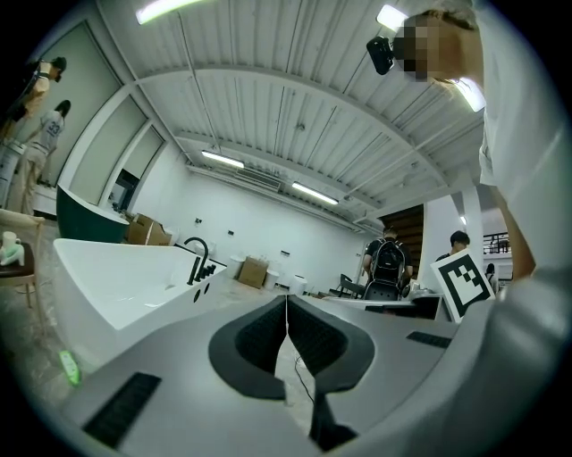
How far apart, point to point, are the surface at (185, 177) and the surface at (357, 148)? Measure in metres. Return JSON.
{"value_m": 4.91}

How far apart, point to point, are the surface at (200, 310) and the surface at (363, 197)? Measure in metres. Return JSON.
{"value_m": 3.57}

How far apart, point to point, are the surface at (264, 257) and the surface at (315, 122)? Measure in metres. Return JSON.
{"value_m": 3.09}

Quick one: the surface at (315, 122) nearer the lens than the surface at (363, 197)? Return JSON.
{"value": true}

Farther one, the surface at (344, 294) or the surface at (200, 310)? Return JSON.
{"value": "surface at (344, 294)"}

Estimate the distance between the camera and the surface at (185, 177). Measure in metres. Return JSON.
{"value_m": 3.74}

